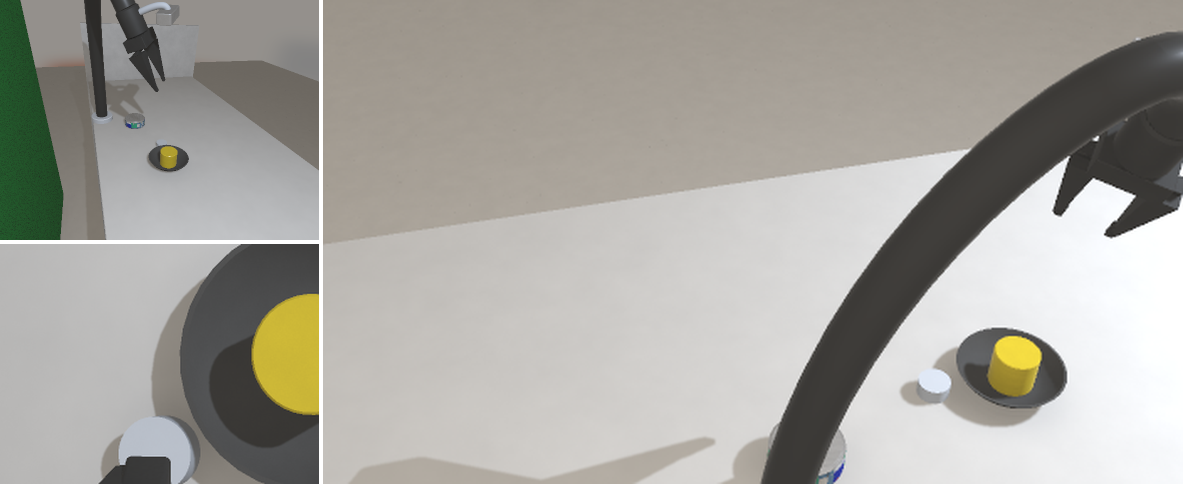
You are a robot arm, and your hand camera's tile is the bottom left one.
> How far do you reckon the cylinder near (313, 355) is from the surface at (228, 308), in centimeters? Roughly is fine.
7 centimeters
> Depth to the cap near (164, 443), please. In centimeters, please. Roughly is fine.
43 centimeters
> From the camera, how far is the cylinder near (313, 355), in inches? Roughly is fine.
15 inches
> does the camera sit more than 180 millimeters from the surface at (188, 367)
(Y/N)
Y
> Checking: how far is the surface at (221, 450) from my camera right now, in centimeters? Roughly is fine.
41 centimeters
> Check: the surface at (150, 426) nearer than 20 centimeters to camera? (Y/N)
N
